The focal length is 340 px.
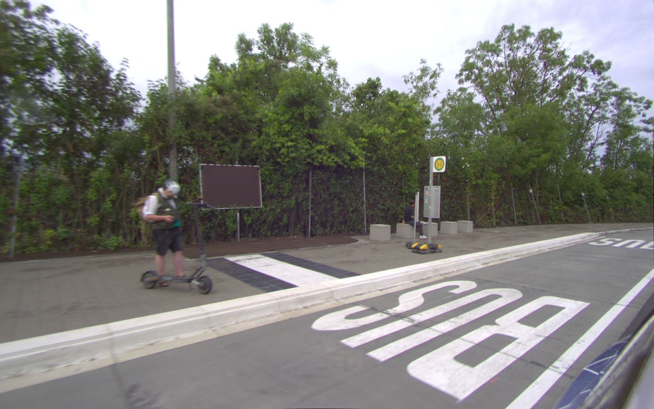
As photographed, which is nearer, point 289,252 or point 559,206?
point 289,252

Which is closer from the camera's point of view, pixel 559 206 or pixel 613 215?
pixel 559 206

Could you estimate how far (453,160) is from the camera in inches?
652

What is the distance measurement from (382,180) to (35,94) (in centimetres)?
1125

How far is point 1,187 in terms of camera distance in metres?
7.31

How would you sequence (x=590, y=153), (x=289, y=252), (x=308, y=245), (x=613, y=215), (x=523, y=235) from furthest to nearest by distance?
(x=590, y=153)
(x=613, y=215)
(x=523, y=235)
(x=308, y=245)
(x=289, y=252)

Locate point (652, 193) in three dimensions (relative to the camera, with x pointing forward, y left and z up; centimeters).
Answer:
(2732, -2664, 57)

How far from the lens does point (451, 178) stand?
17.0 metres

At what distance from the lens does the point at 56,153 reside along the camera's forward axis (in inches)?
386

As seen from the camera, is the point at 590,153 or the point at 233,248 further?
the point at 590,153

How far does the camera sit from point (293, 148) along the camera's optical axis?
11.1 metres

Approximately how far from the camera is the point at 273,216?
427 inches

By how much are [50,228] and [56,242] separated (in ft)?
1.18

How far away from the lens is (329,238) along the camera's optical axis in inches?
419

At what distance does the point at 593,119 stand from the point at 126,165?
35.5 metres

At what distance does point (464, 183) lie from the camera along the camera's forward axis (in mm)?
17560

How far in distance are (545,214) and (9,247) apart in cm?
2685

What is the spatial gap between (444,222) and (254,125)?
28.6ft

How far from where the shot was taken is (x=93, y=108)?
25.6 ft

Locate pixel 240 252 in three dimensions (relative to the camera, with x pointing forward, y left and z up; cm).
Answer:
(800, 194, -118)

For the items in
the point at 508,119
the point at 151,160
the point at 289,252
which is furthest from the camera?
the point at 508,119

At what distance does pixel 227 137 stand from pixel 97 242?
4.30 m

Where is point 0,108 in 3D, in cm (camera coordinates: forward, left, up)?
(750, 714, 196)
